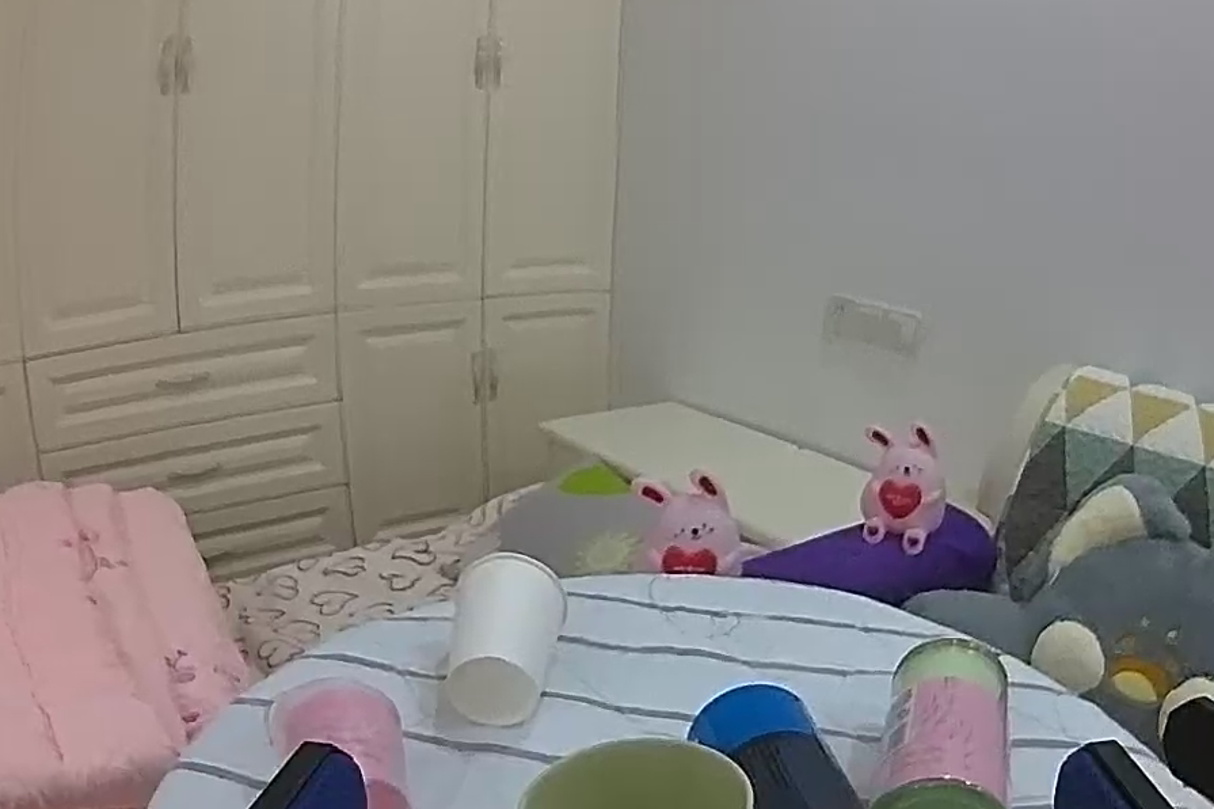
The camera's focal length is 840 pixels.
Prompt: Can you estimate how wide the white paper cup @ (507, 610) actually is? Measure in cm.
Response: Approx. 5.8 centimetres.

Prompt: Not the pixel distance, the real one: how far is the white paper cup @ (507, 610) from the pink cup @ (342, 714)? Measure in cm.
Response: Approx. 12.8 centimetres.

